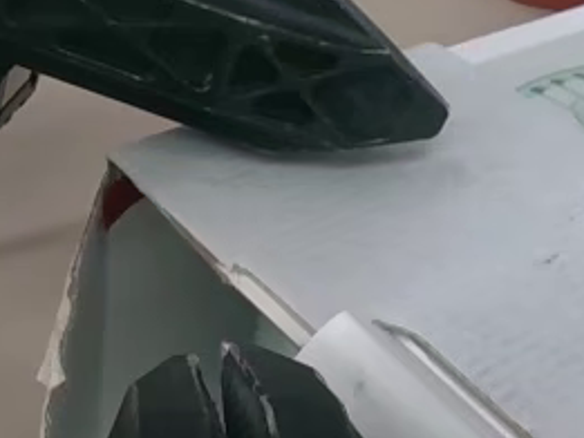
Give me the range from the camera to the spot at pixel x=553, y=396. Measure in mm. about 124 mm
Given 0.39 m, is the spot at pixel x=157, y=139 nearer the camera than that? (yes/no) yes
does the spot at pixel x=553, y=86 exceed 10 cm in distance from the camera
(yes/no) yes
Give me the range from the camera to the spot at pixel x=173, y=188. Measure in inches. about 5.8 in
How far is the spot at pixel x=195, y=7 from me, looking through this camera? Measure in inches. about 5.4 in
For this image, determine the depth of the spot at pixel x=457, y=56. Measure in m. about 0.201 m
